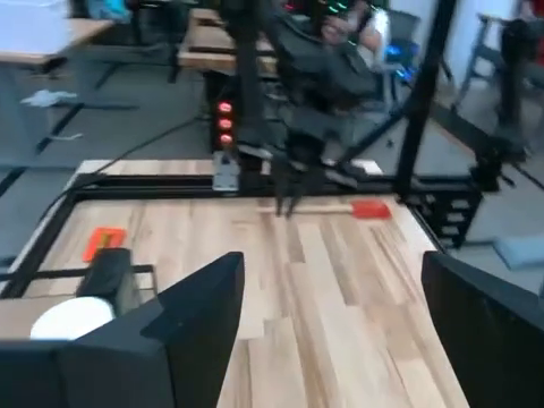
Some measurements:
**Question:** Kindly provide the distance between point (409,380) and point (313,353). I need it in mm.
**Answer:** approximately 135mm

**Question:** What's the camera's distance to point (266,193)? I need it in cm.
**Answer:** approximately 83.3cm

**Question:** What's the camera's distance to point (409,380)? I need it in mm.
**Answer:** approximately 478mm

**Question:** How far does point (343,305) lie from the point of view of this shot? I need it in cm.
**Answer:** approximately 58.2cm

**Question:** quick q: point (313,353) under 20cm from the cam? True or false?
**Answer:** false

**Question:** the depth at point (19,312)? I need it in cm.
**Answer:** approximately 37.2cm

